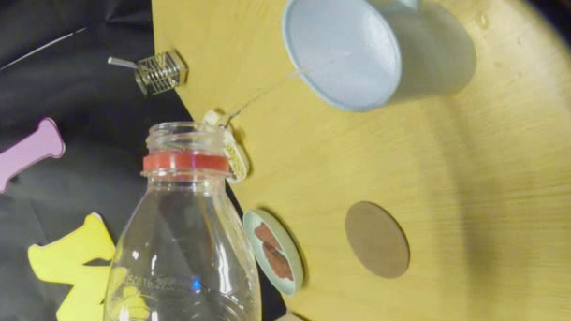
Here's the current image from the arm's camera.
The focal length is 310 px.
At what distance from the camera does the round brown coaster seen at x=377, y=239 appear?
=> 350 millimetres, roughly.
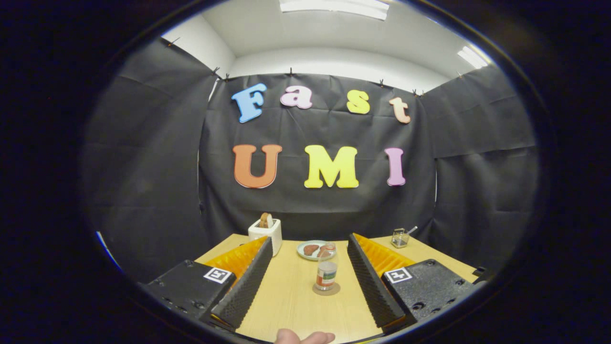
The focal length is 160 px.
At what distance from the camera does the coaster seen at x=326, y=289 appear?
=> 380 millimetres, roughly.
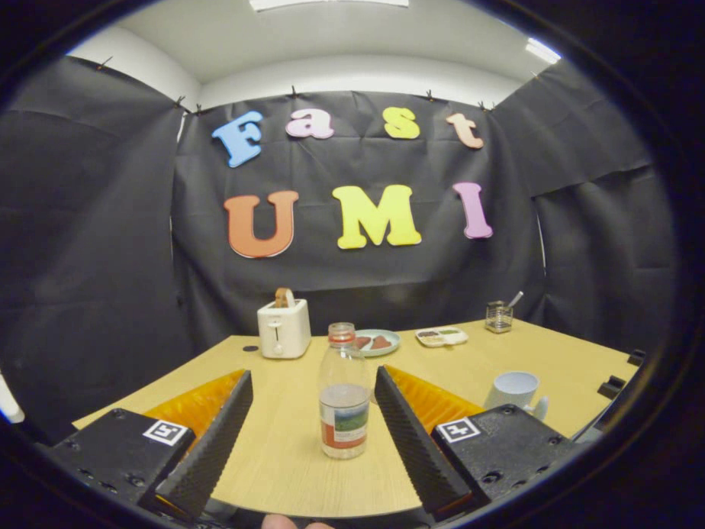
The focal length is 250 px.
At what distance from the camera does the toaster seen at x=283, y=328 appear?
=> 646 millimetres, roughly.
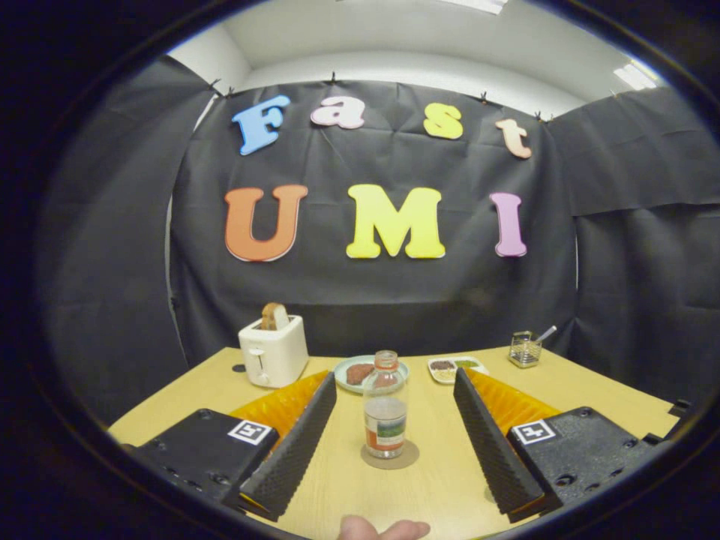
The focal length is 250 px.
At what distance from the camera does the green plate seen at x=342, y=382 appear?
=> 520 millimetres, roughly.
